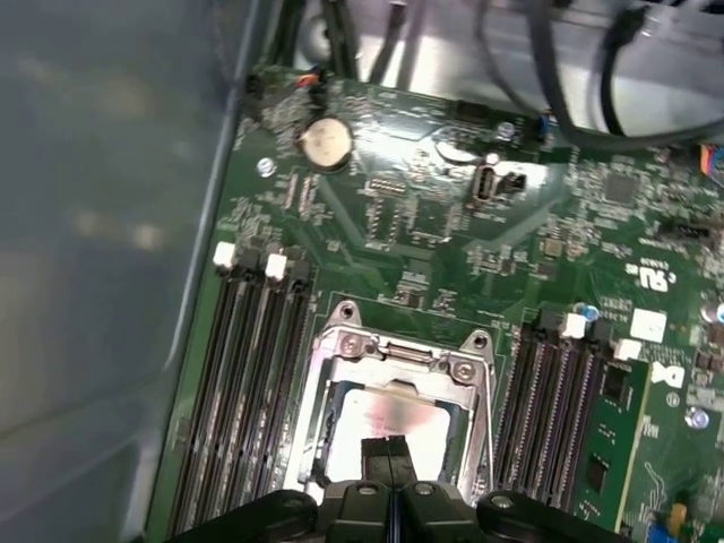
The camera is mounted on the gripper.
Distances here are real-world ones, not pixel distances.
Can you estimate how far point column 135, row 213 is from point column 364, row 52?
Around 5.2 in
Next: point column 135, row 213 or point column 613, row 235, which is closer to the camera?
Point column 135, row 213
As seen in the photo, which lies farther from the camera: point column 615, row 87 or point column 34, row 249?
Point column 615, row 87
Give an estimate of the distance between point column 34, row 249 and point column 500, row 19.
Around 8.1 in
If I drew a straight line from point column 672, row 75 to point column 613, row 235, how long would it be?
Around 3.3 in
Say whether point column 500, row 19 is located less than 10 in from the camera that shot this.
Yes
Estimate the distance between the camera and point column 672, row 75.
Around 7.9 in
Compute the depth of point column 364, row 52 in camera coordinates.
Around 8.1 in
